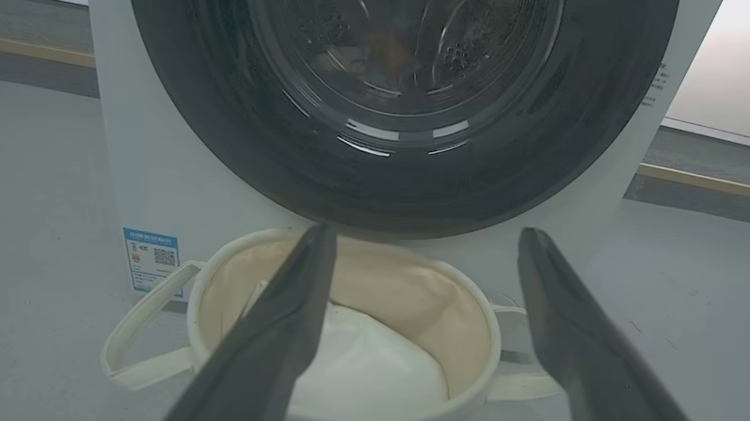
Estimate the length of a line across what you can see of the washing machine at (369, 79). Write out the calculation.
Real span ≈ 60.3 cm
Endpoints: (99, 79), (680, 79)
Span in pixels = 680 − 99 = 581 px
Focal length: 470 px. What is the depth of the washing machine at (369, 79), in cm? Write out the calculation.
Depth = focal length × real span / span in pixels = 470 × 60.3 / 581 = 48.8 cm
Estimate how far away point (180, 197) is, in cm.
56.2
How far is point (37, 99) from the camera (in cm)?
114.5
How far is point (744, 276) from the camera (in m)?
1.058
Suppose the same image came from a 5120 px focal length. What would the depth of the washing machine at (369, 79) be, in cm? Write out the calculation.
Depth = focal length × real span / span in pixels = 5120 × 60.3 / 581 = 531.4 cm
